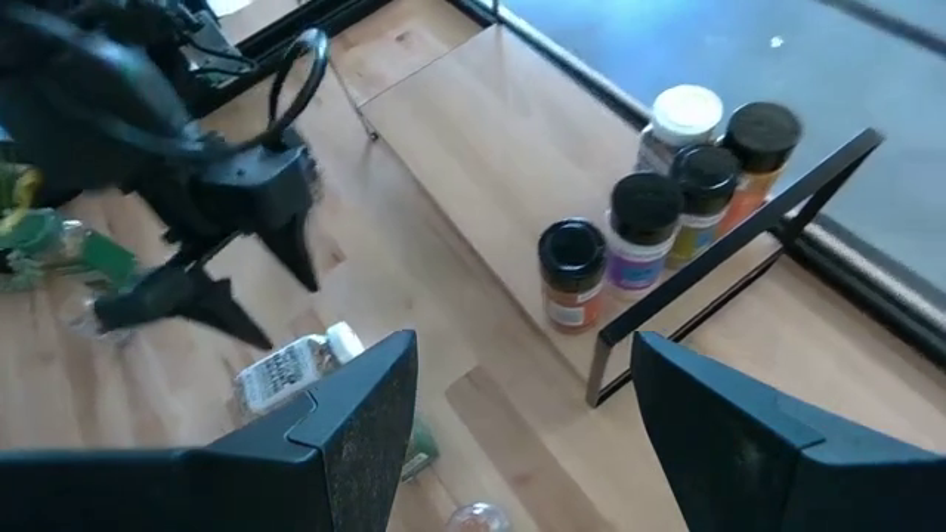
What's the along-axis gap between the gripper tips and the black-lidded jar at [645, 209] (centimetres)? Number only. 19.7
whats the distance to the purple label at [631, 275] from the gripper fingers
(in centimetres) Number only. 25.8
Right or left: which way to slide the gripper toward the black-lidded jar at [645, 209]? right
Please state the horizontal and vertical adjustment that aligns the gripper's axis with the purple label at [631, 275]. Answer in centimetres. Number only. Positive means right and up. 9.7, -7.2
